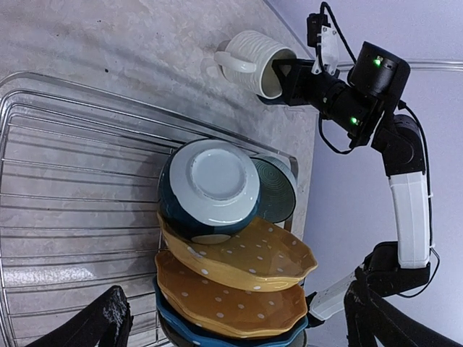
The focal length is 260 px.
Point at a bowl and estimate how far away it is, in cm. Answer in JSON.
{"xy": [210, 183], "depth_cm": 23.6}
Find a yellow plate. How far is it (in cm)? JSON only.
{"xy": [232, 312], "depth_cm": 22.0}
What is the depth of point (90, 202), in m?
0.25
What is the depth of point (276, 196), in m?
0.36
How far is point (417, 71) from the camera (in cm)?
64.8
